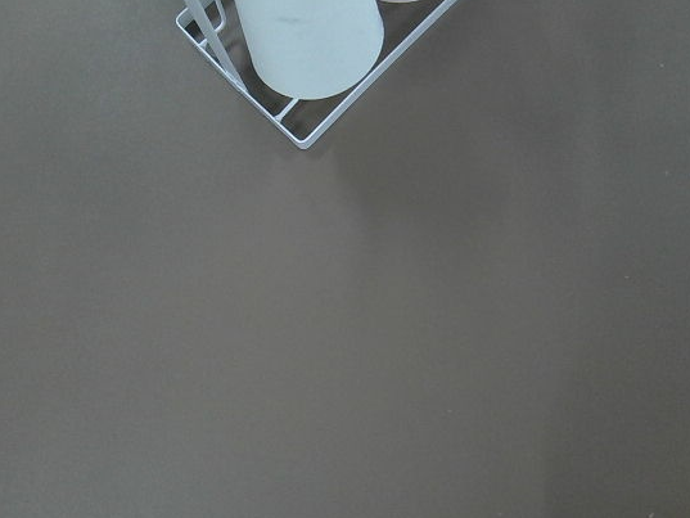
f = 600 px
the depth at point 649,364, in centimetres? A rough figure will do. 38 cm
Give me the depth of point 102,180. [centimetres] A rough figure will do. 42 cm
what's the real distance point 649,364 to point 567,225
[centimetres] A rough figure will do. 10 cm
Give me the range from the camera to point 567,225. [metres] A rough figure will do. 0.39 m
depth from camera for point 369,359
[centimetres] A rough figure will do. 39 cm
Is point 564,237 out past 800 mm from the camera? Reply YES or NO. NO
